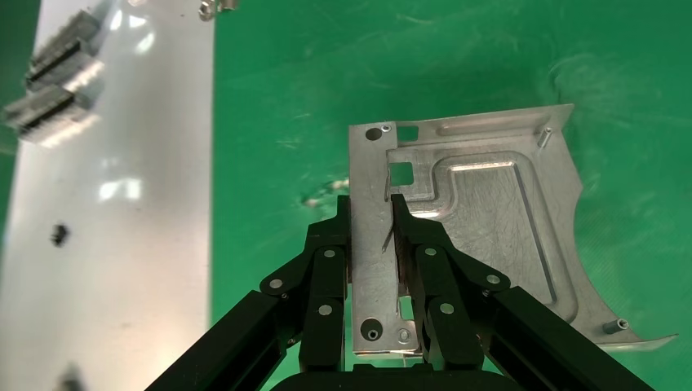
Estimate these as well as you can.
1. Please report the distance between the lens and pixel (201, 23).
Roughly 17.9 inches.
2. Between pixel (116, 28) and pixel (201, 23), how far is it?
Roughly 6.0 inches.
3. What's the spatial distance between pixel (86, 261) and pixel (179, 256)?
Roughly 5.9 inches.
